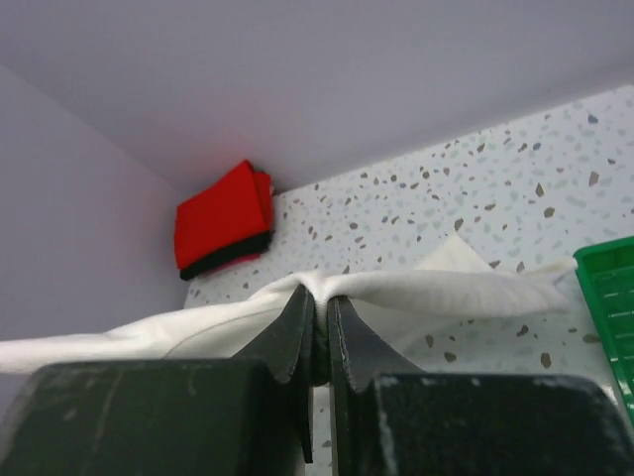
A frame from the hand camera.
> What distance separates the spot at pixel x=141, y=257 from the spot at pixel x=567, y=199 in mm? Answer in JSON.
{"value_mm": 918}
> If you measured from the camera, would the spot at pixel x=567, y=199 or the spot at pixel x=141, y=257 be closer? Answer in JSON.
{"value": "spot at pixel x=567, y=199"}
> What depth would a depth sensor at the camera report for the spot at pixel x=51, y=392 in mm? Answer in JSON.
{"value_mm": 32}
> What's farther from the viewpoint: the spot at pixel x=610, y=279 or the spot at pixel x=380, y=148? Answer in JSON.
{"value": "spot at pixel x=380, y=148"}
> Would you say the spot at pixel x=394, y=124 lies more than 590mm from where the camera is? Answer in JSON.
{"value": true}
